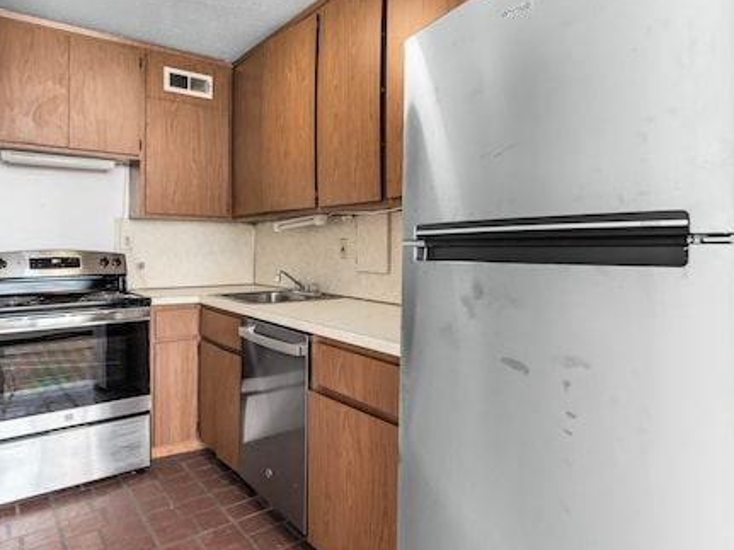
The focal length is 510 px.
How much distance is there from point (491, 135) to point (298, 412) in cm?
135

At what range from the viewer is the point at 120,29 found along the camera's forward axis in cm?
274

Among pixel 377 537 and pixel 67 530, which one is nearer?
pixel 377 537

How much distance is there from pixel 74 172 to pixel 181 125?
69cm

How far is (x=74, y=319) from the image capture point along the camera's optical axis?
2442 mm

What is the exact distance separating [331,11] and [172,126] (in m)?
1.30

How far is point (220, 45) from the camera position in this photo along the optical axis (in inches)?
115

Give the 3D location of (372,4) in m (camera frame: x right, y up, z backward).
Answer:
(0.02, 1.08, -2.04)

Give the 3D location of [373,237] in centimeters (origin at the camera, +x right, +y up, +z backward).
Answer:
(3, 19, -257)

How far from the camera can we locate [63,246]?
2985 millimetres

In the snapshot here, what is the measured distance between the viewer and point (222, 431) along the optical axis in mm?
2617

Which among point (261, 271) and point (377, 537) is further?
point (261, 271)

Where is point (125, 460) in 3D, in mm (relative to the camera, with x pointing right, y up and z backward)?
(-1227, -941, -2595)

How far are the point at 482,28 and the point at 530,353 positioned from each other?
0.66m

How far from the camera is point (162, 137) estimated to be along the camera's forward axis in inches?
119

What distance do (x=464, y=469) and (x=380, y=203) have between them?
1.24 m

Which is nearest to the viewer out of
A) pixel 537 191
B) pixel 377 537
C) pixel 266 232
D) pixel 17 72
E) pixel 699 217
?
pixel 699 217

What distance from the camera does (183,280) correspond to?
3412 mm

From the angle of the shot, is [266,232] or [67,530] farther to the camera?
[266,232]

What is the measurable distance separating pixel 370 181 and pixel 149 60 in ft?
5.83

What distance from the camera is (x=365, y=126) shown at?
2060mm

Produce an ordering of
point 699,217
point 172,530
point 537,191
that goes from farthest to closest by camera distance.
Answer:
point 172,530, point 537,191, point 699,217

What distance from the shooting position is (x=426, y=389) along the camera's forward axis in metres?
1.19
